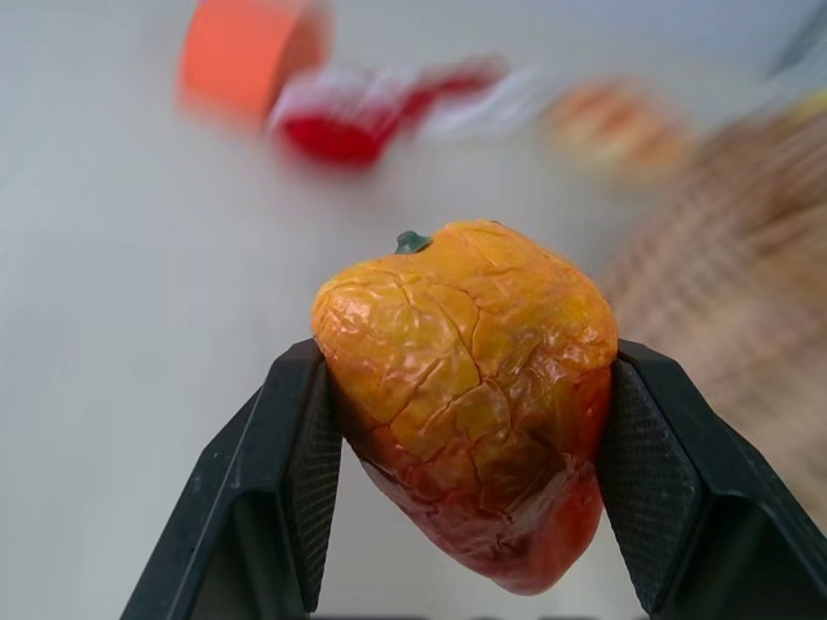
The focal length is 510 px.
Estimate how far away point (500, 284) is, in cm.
8.1
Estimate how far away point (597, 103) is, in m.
0.346
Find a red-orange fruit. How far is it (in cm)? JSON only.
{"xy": [473, 389], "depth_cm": 7.4}
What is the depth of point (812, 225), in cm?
12.4
